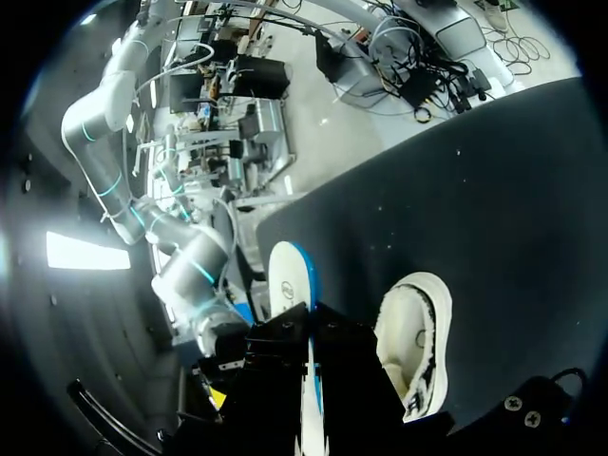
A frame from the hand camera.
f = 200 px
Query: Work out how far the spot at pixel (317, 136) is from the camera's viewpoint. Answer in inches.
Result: About 58.3in.
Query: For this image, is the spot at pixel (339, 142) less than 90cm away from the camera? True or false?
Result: False.
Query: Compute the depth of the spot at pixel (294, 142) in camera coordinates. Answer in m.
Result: Maybe 1.783m.
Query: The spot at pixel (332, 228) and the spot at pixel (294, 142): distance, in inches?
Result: About 66.5in.
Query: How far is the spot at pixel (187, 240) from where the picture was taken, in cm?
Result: It's about 33.6cm away.
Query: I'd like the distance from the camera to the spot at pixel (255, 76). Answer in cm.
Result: 145.1cm, roughly.
